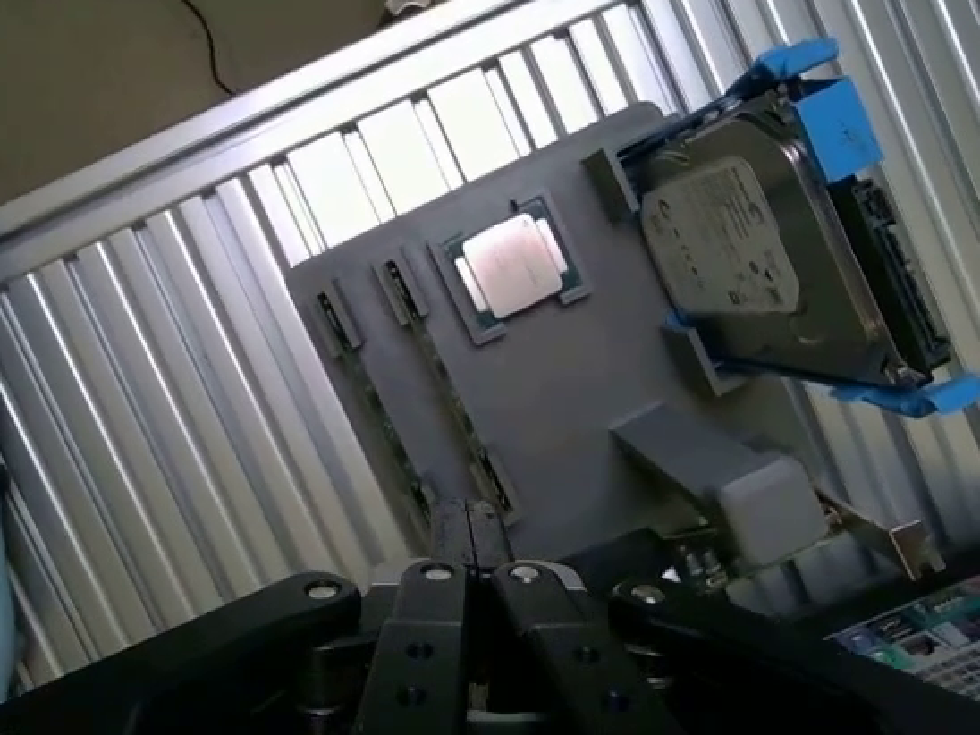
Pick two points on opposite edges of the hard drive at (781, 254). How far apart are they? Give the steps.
True size ≈ 10.2 cm
Endpoints: (713, 116), (846, 383)
Size in pixels = √((846 − 713)² + (383 − 116)²) = 298 px
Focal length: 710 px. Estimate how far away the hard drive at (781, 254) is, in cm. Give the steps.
Depth = focal length × true size ÷ size in pixels = 710 × 10.2 ÷ 298 = 24.3 cm
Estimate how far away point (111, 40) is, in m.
1.205
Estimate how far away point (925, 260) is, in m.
0.361
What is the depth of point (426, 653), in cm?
8.6
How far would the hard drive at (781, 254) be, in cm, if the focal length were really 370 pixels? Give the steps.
Depth = focal length × true size ÷ size in pixels = 370 × 10.2 ÷ 298 = 12.7 cm
